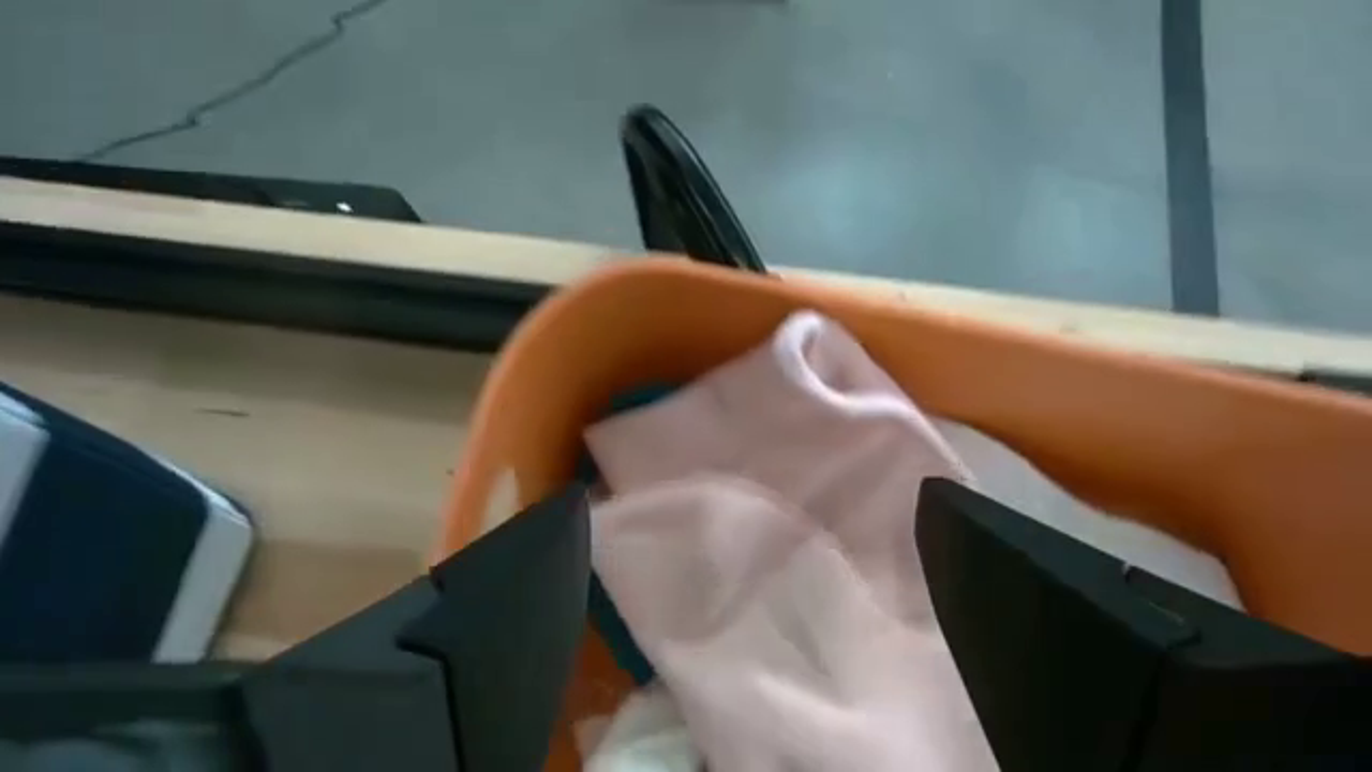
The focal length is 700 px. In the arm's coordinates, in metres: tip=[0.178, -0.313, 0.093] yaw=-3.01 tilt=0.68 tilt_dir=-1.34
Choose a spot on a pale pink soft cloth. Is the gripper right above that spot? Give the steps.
Pale pink soft cloth: pixel (781, 515)
Going straight down, the gripper lands at: (765, 531)
Gap right in the picture ≈ 0.003 m
Gap up in the picture ≈ 0.003 m
Picture right, in the arm's axes = (cos(yaw), sin(yaw)) = (cos(-3.01), sin(-3.01)) = (-0.991, -0.131)
Picture up, in the arm's axes = (-sin(yaw), cos(yaw)) = (0.131, -0.991)
Move = gap right × picture right + gap up × picture up = 0.003 × (-0.991, -0.131) + 0.003 × (0.131, -0.991) = (-0.003, -0.003) m
Target = tip + move = (0.178, -0.313) + (-0.003, -0.003) = (0.175, -0.316) m
Distance to move = √((-0.003)² + (-0.003)²) = 0.004 m
Lined up (within 0.02 m)? 0.004 < 0.02, so yes
